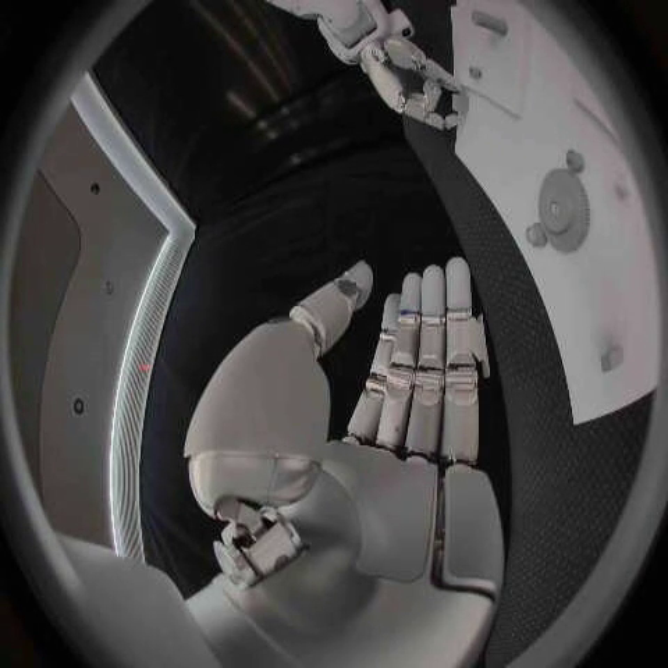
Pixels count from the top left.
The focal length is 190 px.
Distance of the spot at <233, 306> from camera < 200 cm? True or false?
true
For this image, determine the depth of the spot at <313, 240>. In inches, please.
34.9
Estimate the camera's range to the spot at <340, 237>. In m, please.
0.838
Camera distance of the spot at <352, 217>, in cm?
85.1
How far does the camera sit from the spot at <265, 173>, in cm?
108.2
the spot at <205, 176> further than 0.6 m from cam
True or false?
true
